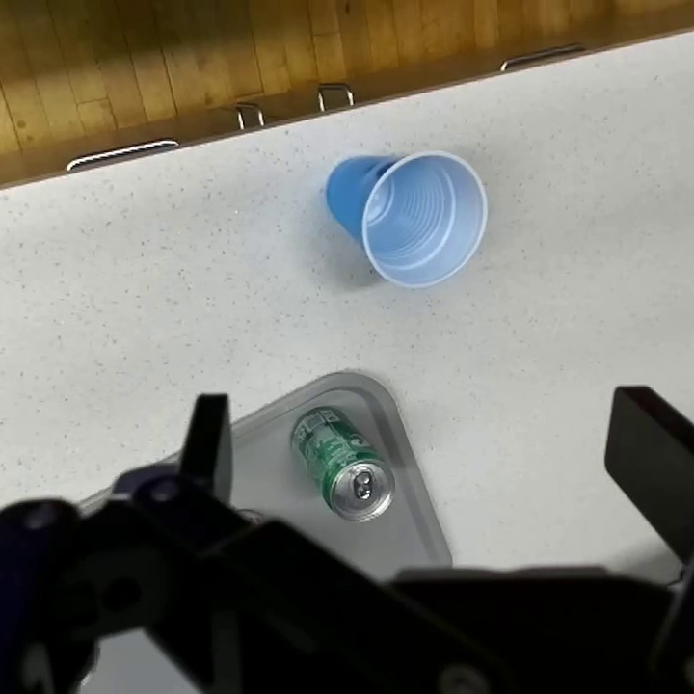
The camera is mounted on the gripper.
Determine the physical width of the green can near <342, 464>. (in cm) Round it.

5

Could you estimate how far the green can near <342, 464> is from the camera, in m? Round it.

0.53

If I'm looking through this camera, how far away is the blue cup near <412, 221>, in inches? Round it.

21

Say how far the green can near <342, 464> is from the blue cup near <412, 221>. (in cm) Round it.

19

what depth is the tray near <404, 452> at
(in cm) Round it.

66

